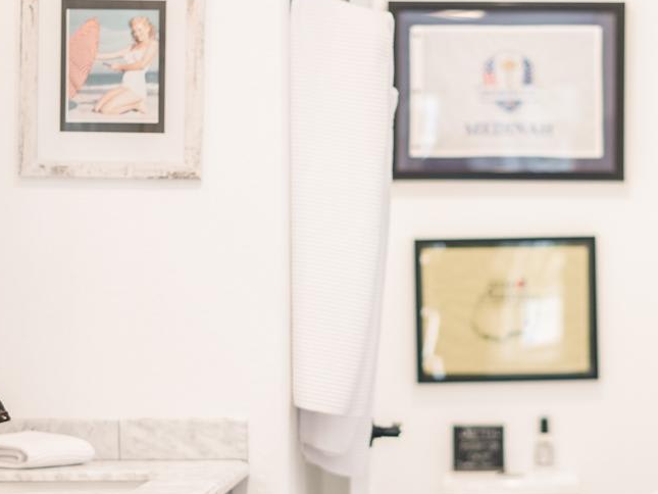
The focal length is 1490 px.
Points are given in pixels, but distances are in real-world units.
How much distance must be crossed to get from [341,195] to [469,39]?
64.8 inches

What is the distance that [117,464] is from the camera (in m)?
2.92

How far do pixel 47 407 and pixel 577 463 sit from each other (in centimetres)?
209

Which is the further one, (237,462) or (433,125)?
(433,125)

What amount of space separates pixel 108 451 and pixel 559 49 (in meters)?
2.21

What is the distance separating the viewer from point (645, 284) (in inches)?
181

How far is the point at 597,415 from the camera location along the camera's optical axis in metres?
4.60

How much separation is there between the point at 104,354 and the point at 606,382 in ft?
6.75

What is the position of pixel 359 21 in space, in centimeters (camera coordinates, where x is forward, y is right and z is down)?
(315, 7, -47)

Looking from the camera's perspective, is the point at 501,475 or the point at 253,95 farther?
the point at 501,475

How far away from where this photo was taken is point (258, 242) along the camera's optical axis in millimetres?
3017

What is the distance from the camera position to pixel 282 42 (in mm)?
3041

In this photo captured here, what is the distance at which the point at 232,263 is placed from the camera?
301 cm

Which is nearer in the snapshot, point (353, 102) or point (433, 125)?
point (353, 102)

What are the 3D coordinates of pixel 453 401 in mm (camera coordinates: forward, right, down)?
(4630, 389, 483)

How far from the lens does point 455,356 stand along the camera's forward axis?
4.62 m

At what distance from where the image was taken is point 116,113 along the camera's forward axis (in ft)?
9.94

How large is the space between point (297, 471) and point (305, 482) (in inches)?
6.7

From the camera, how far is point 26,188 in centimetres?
305

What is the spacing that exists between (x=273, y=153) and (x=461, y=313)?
1.74m

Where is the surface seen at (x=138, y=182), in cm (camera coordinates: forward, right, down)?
(303, -37, -13)
